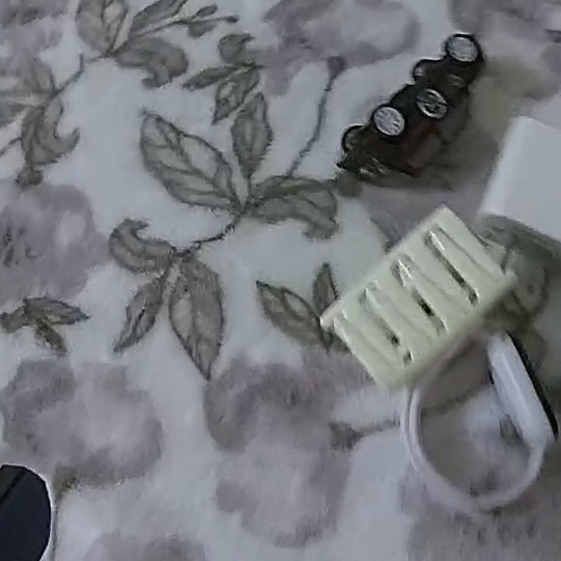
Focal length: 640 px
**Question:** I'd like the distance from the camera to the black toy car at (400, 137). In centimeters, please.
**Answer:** 21.3 centimeters.

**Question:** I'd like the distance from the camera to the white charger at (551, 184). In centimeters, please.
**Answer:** 21.0 centimeters.

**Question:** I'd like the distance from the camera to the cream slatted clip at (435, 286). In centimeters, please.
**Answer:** 18.1 centimeters.

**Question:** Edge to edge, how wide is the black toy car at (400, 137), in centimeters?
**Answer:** I'd say 2.6 centimeters.

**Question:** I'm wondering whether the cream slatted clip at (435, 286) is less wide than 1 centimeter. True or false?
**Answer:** False.

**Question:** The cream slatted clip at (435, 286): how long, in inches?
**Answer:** I'd put the cream slatted clip at (435, 286) at 1.9 inches.

